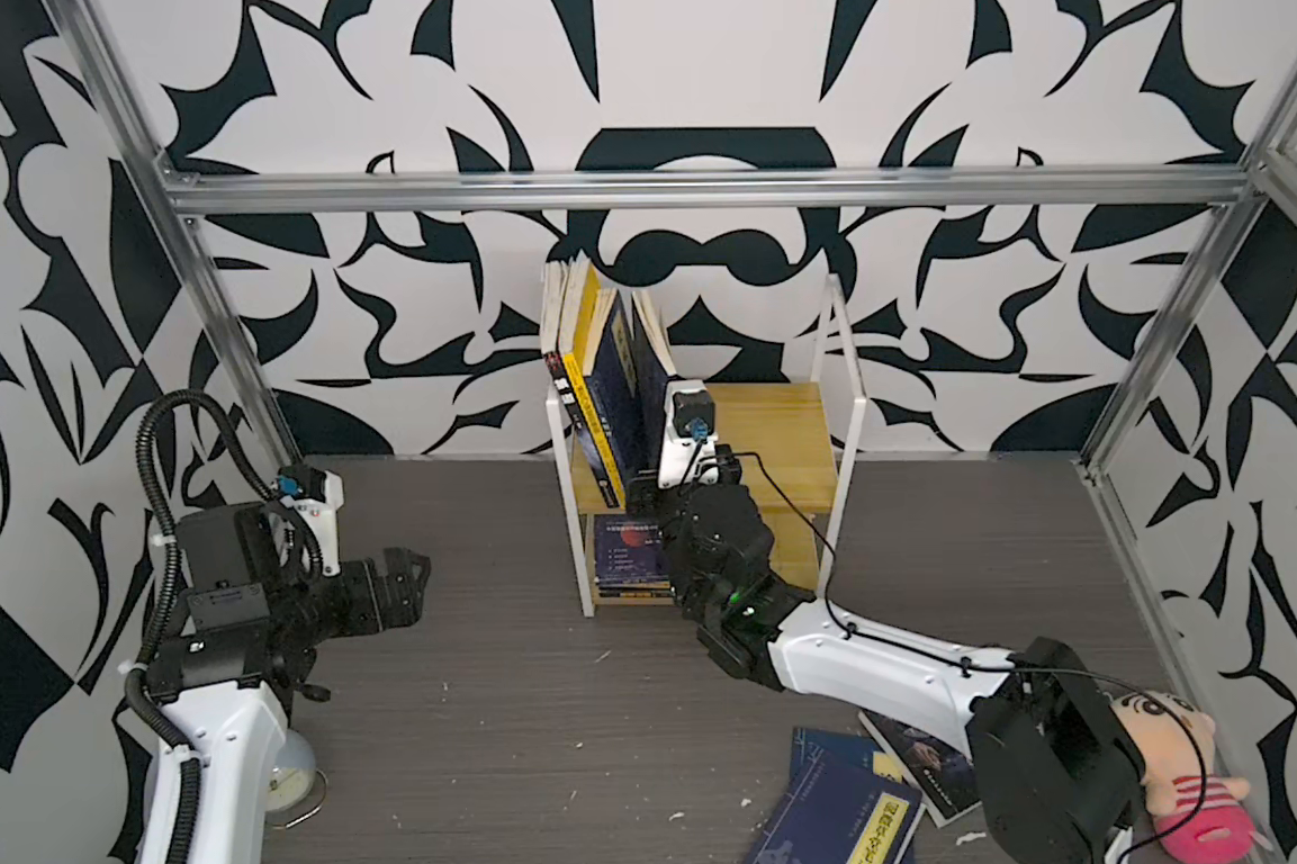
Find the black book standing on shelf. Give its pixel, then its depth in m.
(561, 381), 0.774 m
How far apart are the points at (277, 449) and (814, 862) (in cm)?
92.7
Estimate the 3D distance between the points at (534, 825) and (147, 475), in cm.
51.7
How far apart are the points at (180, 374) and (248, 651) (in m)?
0.649
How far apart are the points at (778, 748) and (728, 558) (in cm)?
37.4
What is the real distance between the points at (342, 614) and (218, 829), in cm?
26.7
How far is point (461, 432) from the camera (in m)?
1.246
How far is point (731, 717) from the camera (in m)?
0.976
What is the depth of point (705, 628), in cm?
68.5
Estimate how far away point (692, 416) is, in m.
0.688
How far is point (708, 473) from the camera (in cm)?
73.3
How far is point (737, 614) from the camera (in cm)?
69.7
